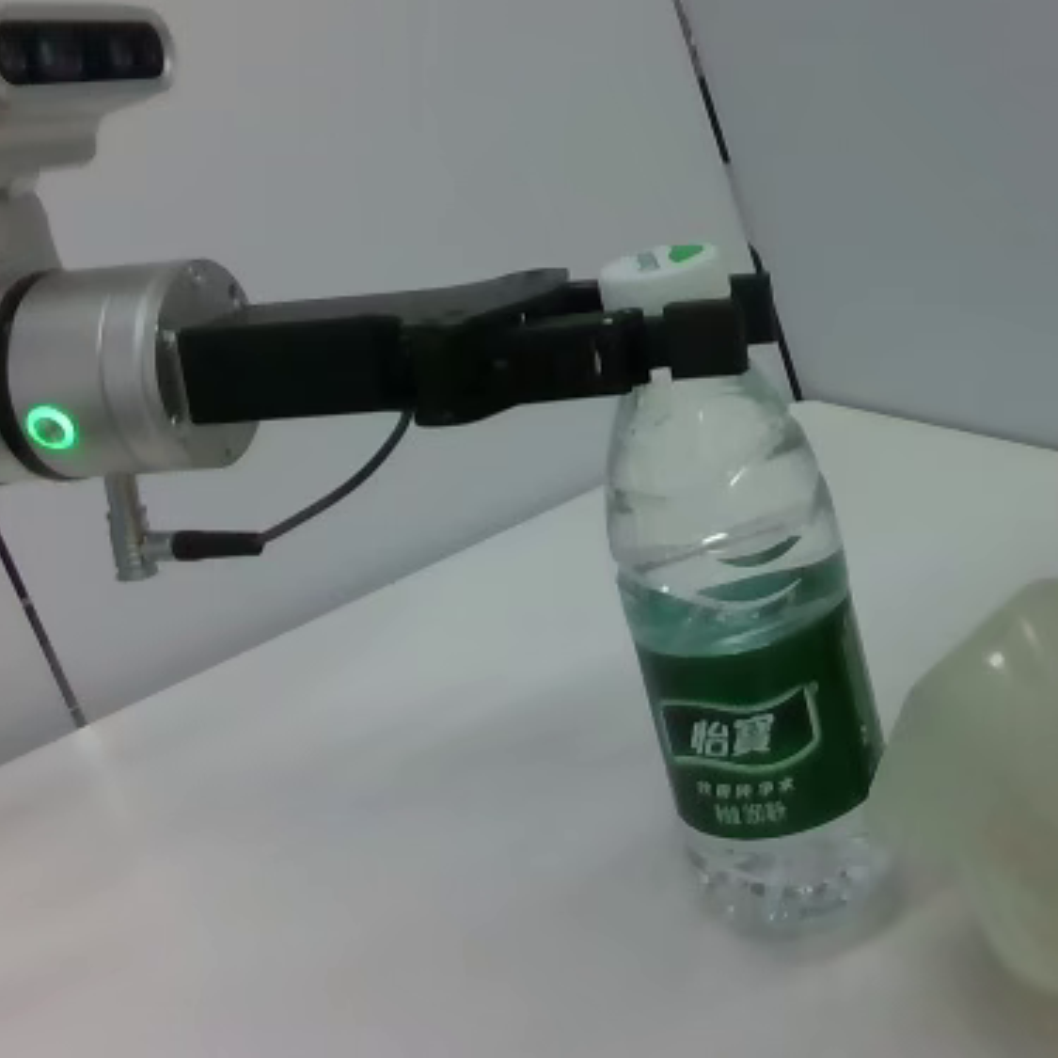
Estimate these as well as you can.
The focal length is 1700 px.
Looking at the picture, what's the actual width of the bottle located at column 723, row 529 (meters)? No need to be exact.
0.06
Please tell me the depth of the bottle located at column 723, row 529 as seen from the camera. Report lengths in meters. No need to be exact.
0.43
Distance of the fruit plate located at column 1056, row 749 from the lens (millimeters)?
465
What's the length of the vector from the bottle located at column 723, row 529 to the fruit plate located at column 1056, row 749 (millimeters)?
114
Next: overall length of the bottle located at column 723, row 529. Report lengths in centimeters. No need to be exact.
15
